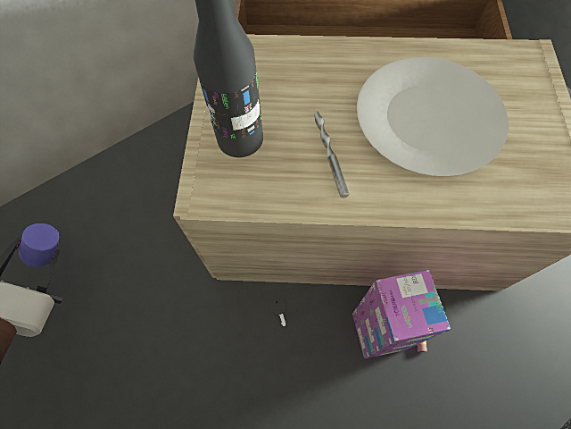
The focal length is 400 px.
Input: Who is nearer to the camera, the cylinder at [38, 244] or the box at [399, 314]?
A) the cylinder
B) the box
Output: B) the box
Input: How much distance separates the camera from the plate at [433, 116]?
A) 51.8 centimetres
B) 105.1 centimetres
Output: A) 51.8 centimetres
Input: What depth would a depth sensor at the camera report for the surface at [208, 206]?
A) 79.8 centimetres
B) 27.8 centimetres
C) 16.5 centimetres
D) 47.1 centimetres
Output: D) 47.1 centimetres
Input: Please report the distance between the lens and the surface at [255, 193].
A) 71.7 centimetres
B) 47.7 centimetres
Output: B) 47.7 centimetres
